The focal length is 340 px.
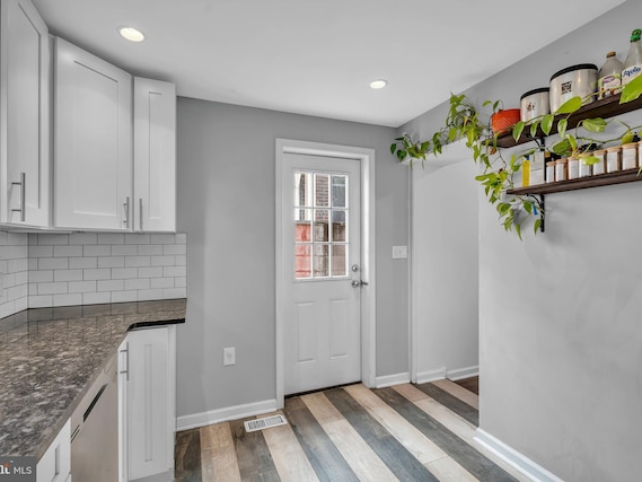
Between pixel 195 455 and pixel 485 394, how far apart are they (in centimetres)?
179

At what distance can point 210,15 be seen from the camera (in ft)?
4.99

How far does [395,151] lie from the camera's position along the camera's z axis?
298cm

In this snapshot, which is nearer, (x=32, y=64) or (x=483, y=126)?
(x=32, y=64)

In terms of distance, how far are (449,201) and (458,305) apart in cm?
98

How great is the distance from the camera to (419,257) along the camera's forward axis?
120 inches

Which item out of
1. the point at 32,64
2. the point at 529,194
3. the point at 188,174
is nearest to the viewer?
the point at 32,64

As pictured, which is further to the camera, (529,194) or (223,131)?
(223,131)

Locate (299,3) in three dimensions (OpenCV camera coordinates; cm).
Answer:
(-9, -100, 145)

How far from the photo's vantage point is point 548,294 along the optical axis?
1757mm

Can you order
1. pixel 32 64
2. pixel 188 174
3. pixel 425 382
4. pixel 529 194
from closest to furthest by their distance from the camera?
pixel 32 64 < pixel 529 194 < pixel 188 174 < pixel 425 382

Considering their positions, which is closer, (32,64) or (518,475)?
(32,64)

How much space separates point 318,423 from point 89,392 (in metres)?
1.66

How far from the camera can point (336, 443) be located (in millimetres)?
2159

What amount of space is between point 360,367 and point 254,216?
5.31 ft

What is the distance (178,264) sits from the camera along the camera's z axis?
7.56 ft

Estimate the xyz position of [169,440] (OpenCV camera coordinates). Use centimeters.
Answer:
(-78, 103, 177)

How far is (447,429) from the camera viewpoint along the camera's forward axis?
229 centimetres

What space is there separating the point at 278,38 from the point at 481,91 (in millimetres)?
1302

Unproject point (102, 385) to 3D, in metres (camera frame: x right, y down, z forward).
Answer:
(-0.79, 0.52, 1.24)

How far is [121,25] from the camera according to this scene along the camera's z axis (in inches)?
62.2

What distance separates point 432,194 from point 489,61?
1321 mm

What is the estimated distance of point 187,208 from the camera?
2.34m
